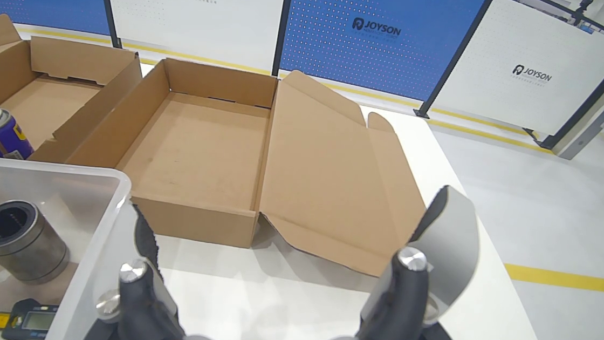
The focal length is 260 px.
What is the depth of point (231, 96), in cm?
50.4
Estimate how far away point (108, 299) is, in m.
0.077
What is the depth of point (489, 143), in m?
2.216
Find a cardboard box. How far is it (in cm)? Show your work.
Position in the image: (214, 148)
Endpoints: (97, 127), (417, 189)
Size in the image = √((417 − 97)² + (189 − 127)²) = 326 px
Physical size ≈ 48.2 cm
Distance = focal length × physical size ÷ size in the image = 260 × 48.2 ÷ 326 = 38.4 cm
